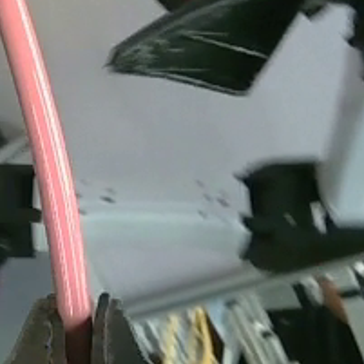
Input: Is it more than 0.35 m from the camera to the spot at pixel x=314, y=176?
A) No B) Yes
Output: B)
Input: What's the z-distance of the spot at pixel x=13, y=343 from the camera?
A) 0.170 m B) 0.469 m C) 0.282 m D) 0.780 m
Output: D)
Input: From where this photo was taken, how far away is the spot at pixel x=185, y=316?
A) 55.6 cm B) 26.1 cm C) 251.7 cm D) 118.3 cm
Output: D)
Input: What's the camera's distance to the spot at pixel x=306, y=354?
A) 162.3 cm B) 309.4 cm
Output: A)
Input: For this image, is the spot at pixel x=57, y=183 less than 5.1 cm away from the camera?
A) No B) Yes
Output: A)
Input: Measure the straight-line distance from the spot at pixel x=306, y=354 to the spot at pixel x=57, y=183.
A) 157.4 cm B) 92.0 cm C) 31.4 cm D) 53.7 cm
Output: A)
